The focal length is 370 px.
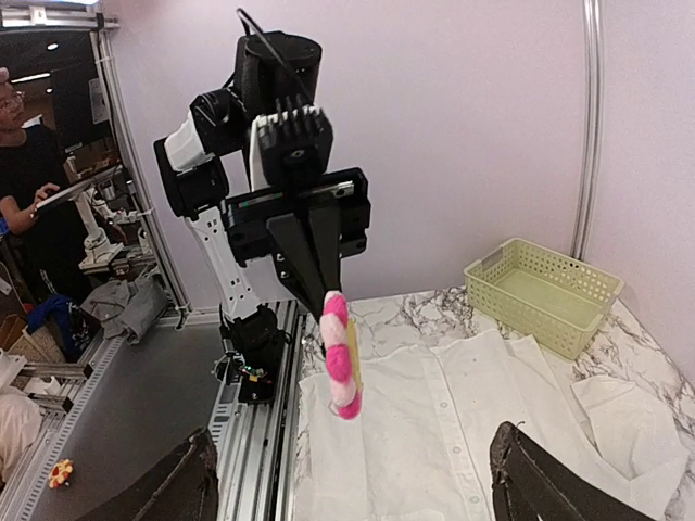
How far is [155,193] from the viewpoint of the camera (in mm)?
750

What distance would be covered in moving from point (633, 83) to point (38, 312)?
190.6cm

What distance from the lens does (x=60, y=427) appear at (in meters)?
0.569

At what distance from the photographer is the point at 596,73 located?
1.972ft

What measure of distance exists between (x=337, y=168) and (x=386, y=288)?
0.313 m

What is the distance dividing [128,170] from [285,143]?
28.39 inches

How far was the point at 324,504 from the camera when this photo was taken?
16.79 inches

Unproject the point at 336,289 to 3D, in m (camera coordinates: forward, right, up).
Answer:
(0.212, -0.007, -0.017)

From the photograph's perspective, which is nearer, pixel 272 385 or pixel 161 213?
pixel 272 385

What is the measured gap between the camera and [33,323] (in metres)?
1.026

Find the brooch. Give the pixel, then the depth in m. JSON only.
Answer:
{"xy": [339, 352], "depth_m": 0.164}

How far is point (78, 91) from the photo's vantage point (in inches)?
25.74

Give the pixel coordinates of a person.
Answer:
(27, 185)

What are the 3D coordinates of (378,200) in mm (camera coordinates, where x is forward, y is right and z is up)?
(774, 62, 123)

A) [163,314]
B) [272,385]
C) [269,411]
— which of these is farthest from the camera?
[163,314]

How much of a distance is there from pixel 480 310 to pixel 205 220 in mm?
560

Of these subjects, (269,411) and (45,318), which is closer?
(269,411)

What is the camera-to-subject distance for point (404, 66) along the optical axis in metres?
0.637

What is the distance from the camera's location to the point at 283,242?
21.6 cm
